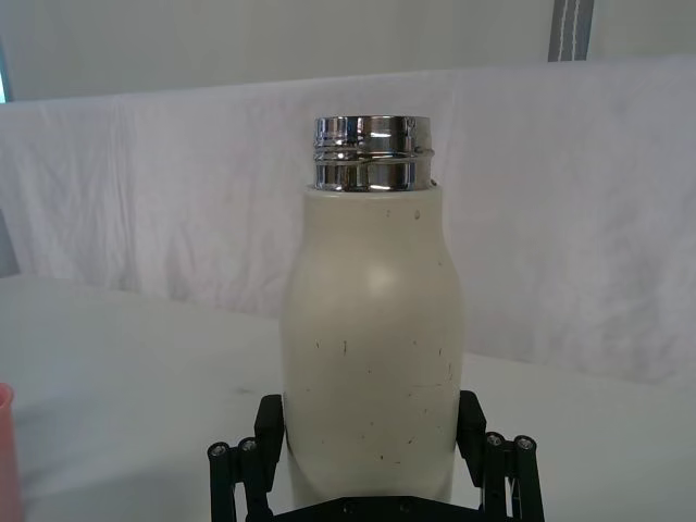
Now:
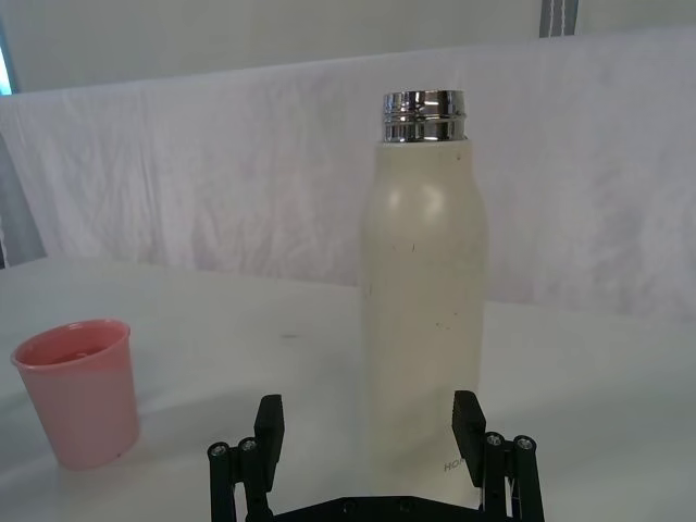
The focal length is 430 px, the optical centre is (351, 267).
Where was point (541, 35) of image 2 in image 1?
[550, 63]
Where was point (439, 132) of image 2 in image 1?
[392, 177]
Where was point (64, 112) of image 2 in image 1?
[42, 124]
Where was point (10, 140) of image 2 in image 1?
out of view
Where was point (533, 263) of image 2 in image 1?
[534, 315]
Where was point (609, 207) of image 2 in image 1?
[623, 256]
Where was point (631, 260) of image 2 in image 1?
[647, 318]
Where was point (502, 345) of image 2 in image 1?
[493, 419]
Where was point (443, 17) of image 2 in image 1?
[445, 41]
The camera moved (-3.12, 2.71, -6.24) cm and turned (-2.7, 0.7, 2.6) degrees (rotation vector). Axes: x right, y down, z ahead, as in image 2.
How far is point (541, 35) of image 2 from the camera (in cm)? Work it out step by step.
Match in image 1: (550, 63)
Lens distortion: small
Corrected for the turn = (550, 63) rotated by (2.7, -0.7, -2.6) degrees = (538, 30)
Shift in y = 30 - 35 = -5 px, too small to triangulate
Depth by eye ≈ 67.2 cm
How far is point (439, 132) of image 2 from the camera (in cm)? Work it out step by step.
Match in image 1: (392, 177)
Lens distortion: small
Corrected for the turn = (392, 177) rotated by (2.7, -0.7, -2.6) degrees = (383, 154)
Shift in x = 383 - 439 = -56 px
Pixels from centre = 383 - 351 = 32 px
Depth = (focal length × move right - pixels from centre × move ahead) / shift = (430 × (-3.12) - 32 × (-6.24)) / (-56) = (-1341.6 - (-199.68)) / (-56) = -1141.92 / (-56) = 20.4 cm
